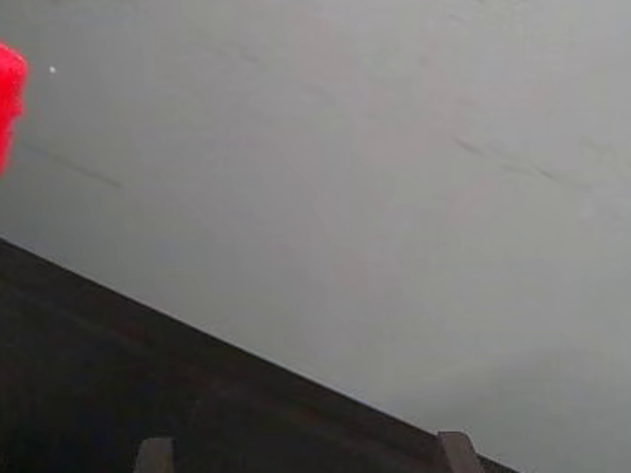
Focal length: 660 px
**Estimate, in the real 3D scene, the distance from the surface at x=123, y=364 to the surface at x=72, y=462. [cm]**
approx. 7.6 centimetres

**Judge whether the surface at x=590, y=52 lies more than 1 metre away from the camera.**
no

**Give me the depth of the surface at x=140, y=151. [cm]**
approx. 68.2 centimetres

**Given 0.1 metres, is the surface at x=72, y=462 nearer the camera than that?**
no

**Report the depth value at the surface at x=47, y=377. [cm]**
approx. 30.0 centimetres

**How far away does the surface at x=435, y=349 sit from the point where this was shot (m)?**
approx. 0.722 metres

